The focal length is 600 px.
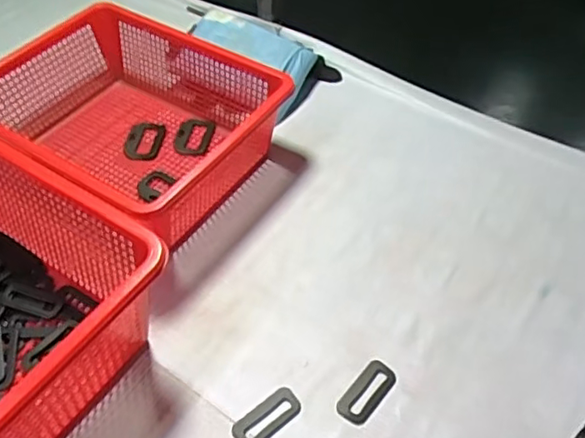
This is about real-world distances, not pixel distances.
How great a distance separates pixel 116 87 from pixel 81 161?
0.129 meters

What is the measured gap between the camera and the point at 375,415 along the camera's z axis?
1.650 feet

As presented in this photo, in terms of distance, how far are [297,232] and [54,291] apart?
0.249 meters

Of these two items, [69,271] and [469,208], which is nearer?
[69,271]

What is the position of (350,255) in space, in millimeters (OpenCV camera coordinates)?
(59, 37, 612)

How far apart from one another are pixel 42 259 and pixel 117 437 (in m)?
0.204

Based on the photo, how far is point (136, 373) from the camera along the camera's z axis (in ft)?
1.748

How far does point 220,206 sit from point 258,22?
30.9 centimetres

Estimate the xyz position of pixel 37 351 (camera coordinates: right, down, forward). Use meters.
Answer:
(-0.230, 0.120, 0.541)

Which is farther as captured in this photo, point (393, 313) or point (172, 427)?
point (393, 313)

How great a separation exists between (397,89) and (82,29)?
406mm

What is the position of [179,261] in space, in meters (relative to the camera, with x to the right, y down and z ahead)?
(-0.116, 0.043, 0.613)

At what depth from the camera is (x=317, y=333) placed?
55.1cm

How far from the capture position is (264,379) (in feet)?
1.721

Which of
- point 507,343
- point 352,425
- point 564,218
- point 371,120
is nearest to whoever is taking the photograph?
point 352,425

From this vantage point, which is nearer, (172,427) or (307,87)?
(172,427)

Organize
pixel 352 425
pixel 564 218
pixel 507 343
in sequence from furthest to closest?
pixel 564 218 → pixel 507 343 → pixel 352 425

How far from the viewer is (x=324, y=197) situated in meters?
0.654

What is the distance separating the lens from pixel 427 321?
564 millimetres

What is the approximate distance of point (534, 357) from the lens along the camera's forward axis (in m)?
0.545

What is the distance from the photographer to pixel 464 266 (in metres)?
0.607

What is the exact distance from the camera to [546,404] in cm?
51.4

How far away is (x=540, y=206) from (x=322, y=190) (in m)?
0.240
